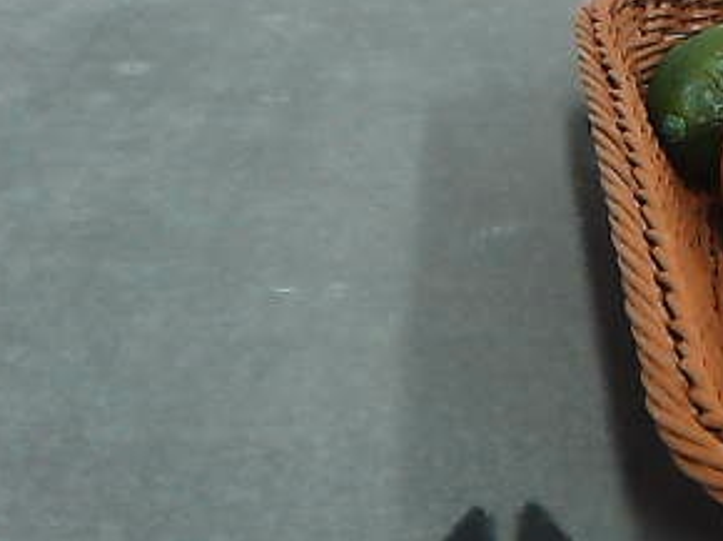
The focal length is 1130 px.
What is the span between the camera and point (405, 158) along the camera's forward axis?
0.454 metres

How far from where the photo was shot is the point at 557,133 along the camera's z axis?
0.469m

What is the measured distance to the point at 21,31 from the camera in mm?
584

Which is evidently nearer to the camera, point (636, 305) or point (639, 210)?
point (636, 305)

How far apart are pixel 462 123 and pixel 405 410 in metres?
0.192

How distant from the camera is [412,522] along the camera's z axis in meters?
0.286

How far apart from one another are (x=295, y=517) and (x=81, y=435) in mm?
69

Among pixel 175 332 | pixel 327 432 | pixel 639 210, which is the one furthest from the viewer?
pixel 175 332

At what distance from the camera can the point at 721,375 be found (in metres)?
0.291

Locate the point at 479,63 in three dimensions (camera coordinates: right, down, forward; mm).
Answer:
(56, -98, 534)

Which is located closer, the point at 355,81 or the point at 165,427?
the point at 165,427

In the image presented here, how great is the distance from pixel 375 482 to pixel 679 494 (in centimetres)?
7.9

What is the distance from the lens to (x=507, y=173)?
0.440 metres

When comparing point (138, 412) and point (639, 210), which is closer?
point (639, 210)

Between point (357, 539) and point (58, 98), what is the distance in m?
0.300

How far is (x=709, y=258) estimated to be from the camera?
1.177ft

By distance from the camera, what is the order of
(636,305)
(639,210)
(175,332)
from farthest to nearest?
1. (175,332)
2. (639,210)
3. (636,305)

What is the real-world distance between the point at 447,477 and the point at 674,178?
0.151m

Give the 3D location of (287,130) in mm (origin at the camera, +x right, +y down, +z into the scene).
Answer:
(-30, -58, 479)

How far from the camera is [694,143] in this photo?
0.379m

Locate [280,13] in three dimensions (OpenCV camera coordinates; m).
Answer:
(-0.041, -0.133, 0.596)

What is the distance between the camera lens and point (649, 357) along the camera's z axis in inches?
9.49

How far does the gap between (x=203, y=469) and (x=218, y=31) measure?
1.054 feet
